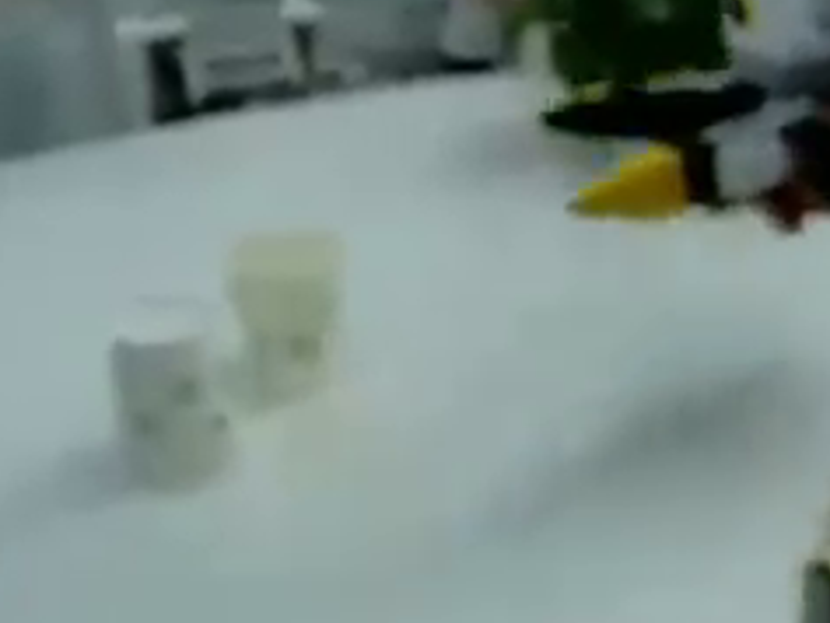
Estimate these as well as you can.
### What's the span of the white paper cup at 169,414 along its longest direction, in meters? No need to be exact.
0.09 m

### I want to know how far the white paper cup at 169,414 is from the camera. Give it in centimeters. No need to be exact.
35 cm

